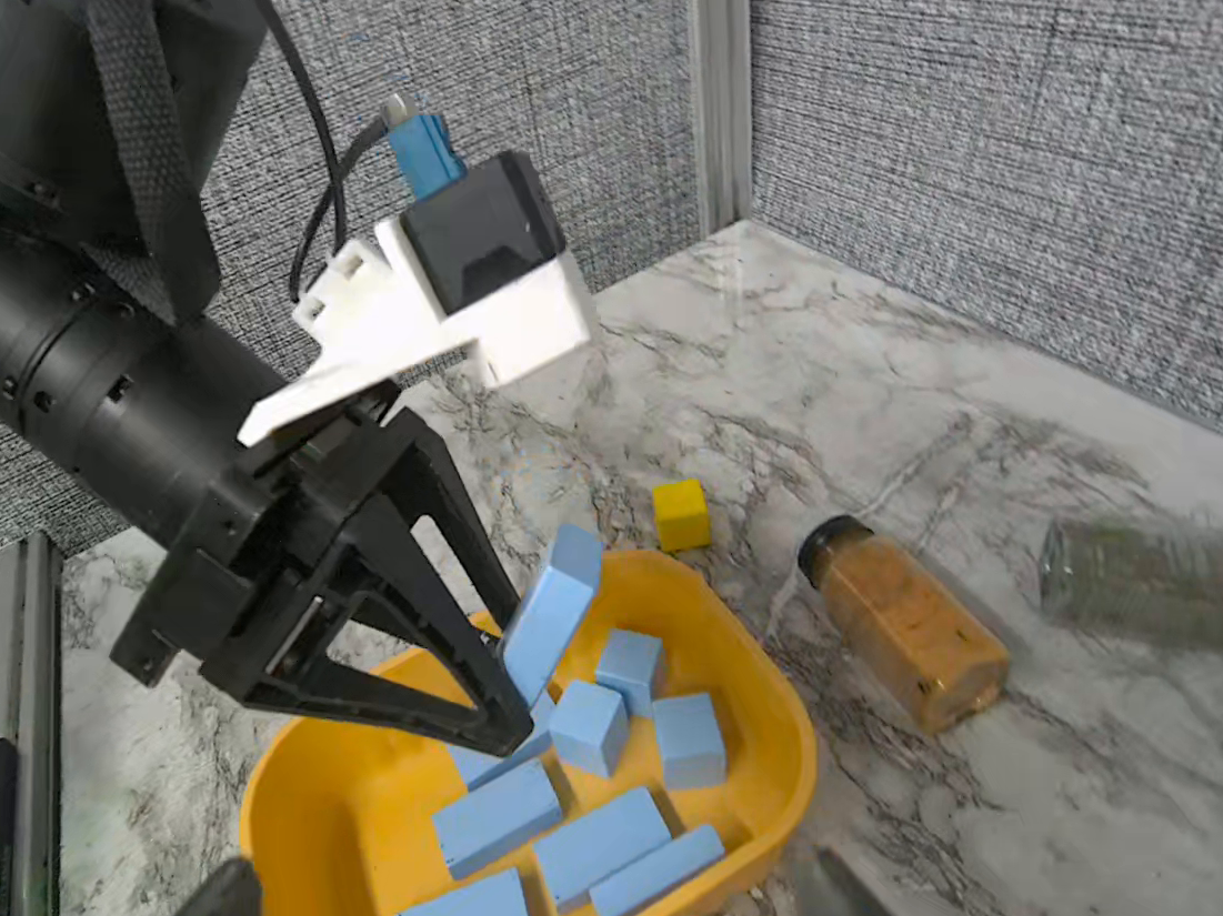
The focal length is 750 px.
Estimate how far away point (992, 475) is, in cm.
48.5
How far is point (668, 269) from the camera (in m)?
0.77
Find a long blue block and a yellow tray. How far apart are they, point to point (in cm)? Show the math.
Long blue block: at (508, 809), depth ~ 37.5 cm
Yellow tray: at (346, 791), depth ~ 40.5 cm
Difference across the image ~ 8.9 cm
Depth difference = 40.5 - 37.5 = 3.0 cm
Total distance = sqrt(difference across the image**2 + depth difference**2) = sqrt(8.9**2 + 3.0**2) = 9.4 cm
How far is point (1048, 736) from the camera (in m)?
0.36
